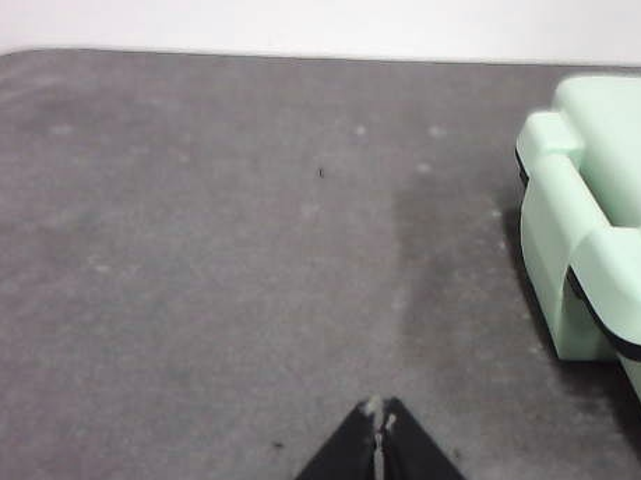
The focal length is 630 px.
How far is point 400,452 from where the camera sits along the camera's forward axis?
95mm

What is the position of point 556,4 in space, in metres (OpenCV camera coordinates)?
(0.244, -0.244, 0.652)

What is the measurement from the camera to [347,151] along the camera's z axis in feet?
1.61

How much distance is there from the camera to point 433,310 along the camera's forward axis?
0.33 m

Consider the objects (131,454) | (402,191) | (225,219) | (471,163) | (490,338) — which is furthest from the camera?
(471,163)

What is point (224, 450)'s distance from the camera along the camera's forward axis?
0.830ft

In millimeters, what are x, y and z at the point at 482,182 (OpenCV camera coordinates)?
(116, -42, 447)

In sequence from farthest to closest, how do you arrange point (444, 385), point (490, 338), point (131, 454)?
point (490, 338) → point (444, 385) → point (131, 454)

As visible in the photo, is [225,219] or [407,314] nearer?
[407,314]

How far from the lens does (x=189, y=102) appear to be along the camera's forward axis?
0.58 m

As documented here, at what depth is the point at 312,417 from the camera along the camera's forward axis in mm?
265

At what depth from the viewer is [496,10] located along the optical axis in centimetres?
65.8

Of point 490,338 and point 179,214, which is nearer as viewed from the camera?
point 490,338

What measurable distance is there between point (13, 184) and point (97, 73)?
228mm

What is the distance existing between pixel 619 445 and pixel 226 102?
0.44 m

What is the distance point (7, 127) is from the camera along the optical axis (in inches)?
20.80

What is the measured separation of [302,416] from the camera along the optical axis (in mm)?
266

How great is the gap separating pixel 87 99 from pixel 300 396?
407 mm

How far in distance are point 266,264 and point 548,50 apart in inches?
18.61

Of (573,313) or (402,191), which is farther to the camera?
(402,191)

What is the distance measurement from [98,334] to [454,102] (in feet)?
1.28

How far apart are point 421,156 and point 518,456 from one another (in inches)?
11.03

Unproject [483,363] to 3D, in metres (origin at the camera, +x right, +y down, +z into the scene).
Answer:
(0.077, 0.058, 0.290)
